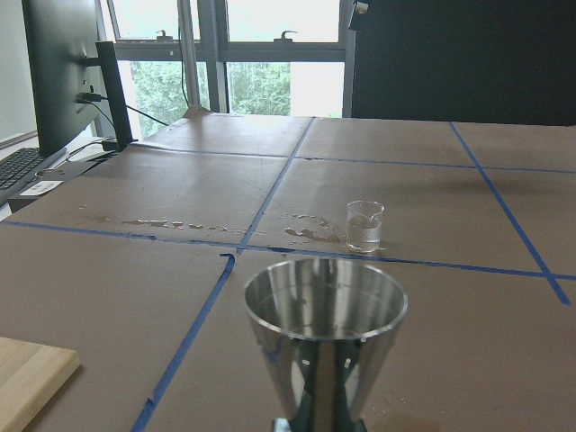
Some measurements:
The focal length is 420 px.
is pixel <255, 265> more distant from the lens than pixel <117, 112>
Nope
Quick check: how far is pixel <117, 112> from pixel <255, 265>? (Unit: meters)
0.729 meters
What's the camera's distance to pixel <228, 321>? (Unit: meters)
0.447 meters
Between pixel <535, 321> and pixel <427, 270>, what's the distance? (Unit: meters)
0.132 meters
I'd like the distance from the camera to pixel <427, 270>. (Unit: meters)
0.534 meters
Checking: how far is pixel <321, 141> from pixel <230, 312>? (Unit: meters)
0.681 meters
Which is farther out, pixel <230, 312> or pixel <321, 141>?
Pixel <321, 141>
